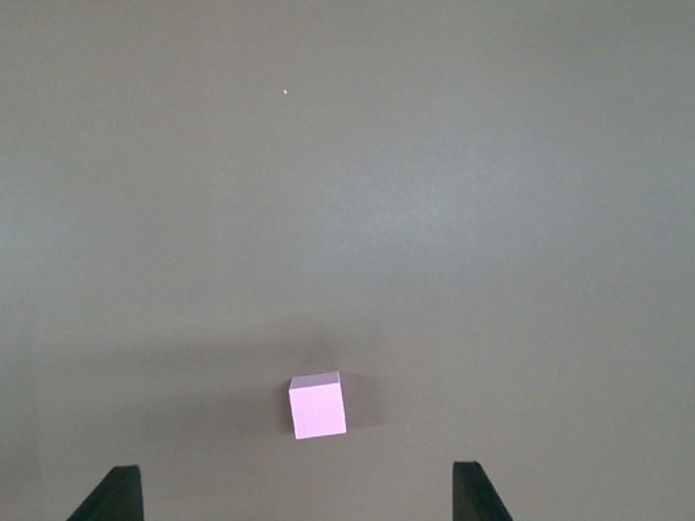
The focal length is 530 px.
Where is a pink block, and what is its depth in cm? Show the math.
Pixel: (316, 394)
Edges: (292, 408), (342, 402)
Apparent size = √((342 − 292)² + (408 − 402)²) = 50 px
True size ≈ 5.9 cm
Distance from the camera = focal length × true size ÷ apparent size = 530 × 5.9 ÷ 50 = 62.5 cm
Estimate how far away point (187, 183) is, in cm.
66.4
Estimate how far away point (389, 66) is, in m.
0.654
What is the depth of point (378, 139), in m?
0.658
